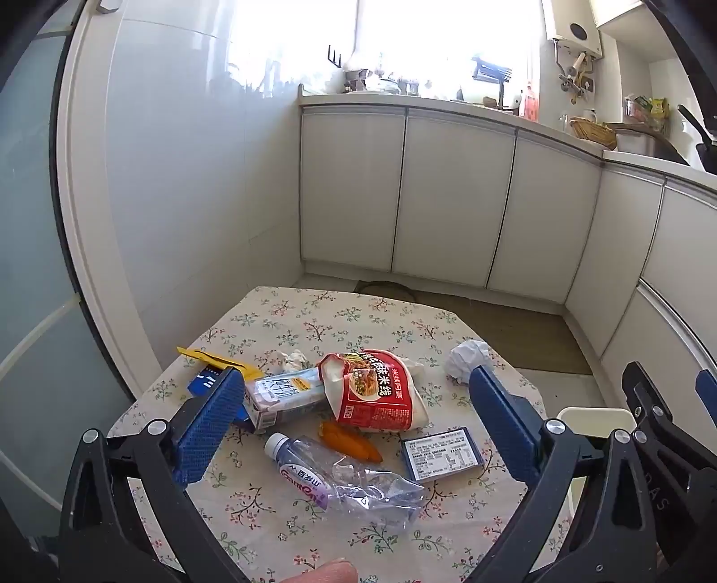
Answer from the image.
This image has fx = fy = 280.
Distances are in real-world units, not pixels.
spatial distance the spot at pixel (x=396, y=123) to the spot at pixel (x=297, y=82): 41 cm
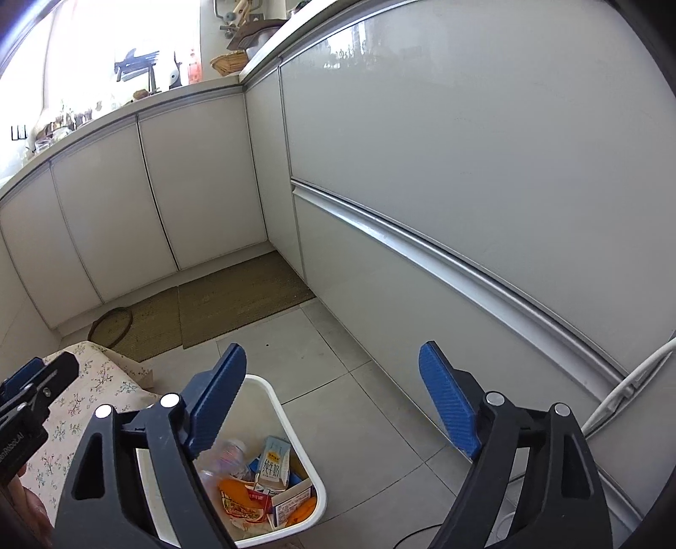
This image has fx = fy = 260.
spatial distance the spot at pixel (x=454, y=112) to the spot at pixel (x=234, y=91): 86 cm
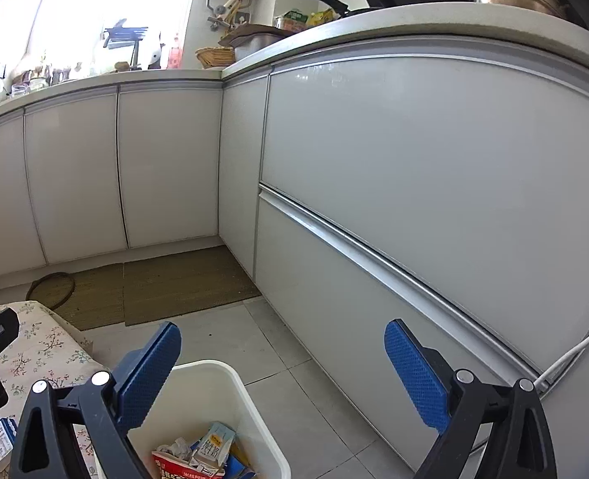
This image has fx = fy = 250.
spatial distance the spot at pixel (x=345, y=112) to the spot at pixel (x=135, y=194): 81 cm
